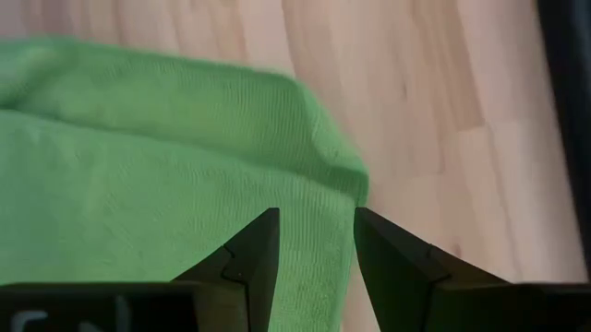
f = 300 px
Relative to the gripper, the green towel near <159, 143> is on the left.
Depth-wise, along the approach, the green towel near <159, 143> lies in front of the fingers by 6 centimetres.
